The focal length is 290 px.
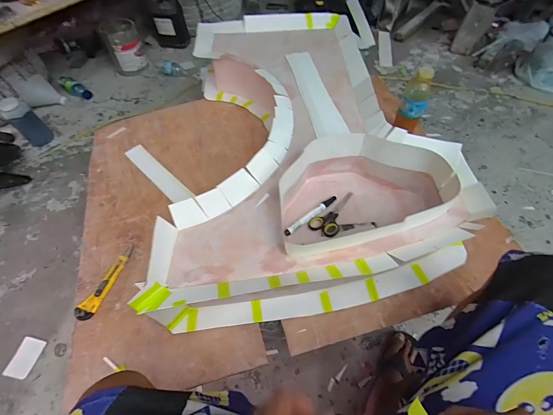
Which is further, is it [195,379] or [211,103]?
[211,103]

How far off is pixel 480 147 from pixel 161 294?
1.248 m

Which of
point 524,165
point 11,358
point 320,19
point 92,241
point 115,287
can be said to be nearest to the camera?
point 115,287

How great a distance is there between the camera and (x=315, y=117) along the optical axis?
0.682 metres

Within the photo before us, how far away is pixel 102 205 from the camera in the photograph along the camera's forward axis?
73.2 cm

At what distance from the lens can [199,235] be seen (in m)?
0.530

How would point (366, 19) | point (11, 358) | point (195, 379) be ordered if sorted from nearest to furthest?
point (195, 379) → point (11, 358) → point (366, 19)

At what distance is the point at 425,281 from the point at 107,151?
89.0cm

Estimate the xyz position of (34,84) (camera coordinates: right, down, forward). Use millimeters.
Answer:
(-1101, -560, 1311)

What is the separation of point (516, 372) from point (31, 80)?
1.858 metres

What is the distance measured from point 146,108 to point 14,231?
701mm

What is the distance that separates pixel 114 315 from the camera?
578 millimetres

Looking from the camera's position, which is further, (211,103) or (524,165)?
(524,165)

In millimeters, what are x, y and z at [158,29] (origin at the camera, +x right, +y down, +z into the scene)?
(-651, -980, 1574)

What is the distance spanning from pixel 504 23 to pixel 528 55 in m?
0.592

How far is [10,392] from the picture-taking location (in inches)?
28.48

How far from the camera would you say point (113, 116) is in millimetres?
1331

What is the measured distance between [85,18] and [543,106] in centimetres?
267.7

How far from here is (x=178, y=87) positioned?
1446 mm

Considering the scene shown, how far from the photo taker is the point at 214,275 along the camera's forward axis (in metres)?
0.476

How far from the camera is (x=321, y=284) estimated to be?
445mm

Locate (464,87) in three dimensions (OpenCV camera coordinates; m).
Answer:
(0.862, -0.550, 1.297)

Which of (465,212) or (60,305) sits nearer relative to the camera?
(465,212)
